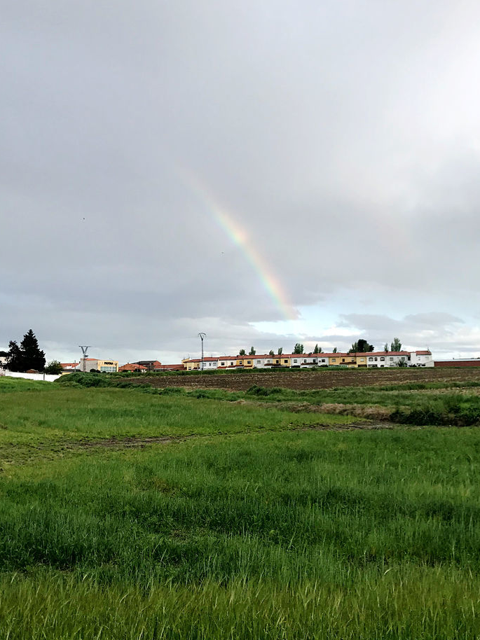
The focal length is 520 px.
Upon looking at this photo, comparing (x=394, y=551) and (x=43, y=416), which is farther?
(x=43, y=416)

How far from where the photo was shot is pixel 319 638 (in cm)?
386

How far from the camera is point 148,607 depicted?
184 inches

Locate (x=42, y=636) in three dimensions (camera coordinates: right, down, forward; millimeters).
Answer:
(-1487, 2398, 4022)

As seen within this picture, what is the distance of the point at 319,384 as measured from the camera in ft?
242

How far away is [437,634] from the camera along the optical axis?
3946mm

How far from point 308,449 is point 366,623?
12756 millimetres

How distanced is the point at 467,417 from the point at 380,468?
61.1 ft

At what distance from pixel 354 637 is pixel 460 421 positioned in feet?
92.5

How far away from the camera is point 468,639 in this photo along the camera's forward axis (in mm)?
3842

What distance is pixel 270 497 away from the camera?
1035cm

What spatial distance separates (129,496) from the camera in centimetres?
1026

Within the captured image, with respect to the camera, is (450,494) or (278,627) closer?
(278,627)

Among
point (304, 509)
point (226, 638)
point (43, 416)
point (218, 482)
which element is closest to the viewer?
point (226, 638)

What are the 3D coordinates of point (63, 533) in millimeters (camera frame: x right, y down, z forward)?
(-2580, 3147, 7766)

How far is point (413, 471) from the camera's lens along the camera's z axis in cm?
1339

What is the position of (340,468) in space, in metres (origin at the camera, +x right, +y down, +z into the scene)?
(2.59, 3.82, 13.36)

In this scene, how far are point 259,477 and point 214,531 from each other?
400cm

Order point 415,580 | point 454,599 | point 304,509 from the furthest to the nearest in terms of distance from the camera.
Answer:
point 304,509, point 415,580, point 454,599

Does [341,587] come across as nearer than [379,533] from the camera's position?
Yes

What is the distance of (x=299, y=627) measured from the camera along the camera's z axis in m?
4.07

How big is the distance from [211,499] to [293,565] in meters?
4.22

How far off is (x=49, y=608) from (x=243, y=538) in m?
3.49
